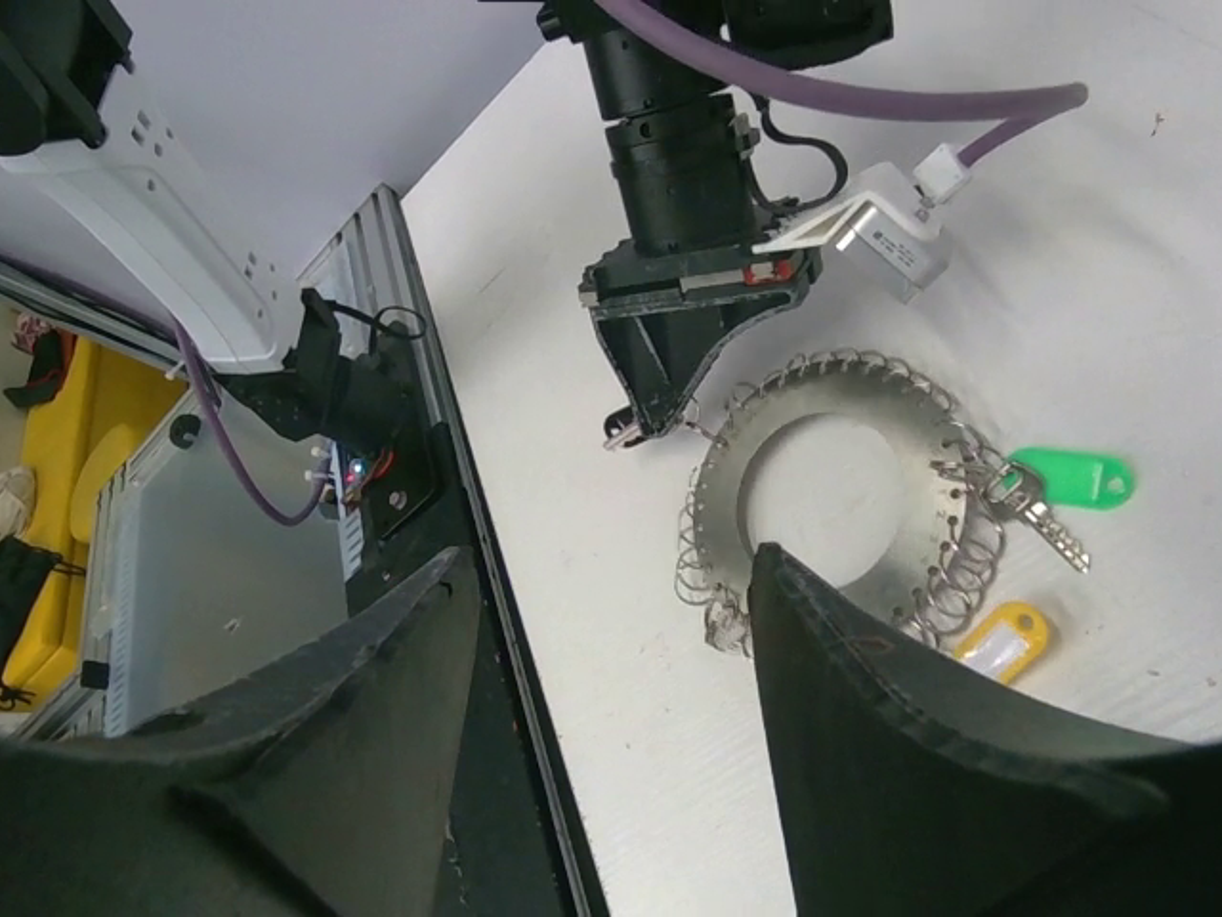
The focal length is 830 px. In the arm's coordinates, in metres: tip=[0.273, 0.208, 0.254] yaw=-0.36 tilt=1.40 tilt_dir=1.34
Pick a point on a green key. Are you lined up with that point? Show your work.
Green key: at (1087, 478)
Going straight down, the gripper lands at: (991, 730)
Gap right in the image ≈ 0.055 m
Gap up in the image ≈ 0.089 m
Image right, in the arm's axes = (cos(yaw), sin(yaw)) = (cos(-0.36), sin(-0.36)) = (0.936, -0.352)
Image up, in the arm's axes = (-sin(yaw), cos(yaw)) = (0.352, 0.936)
Move = gap right × image right + gap up × image up = 0.055 × (0.936, -0.352) + 0.089 × (0.352, 0.936) = (0.083, 0.064) m
New position = tip + move = (0.273, 0.208) + (0.083, 0.064) = (0.356, 0.272) m
Length of the move = √(0.083² + 0.064²) = 0.105 m
Lined up (within 0.02 m)? 0.105 ≥ 0.02, so no
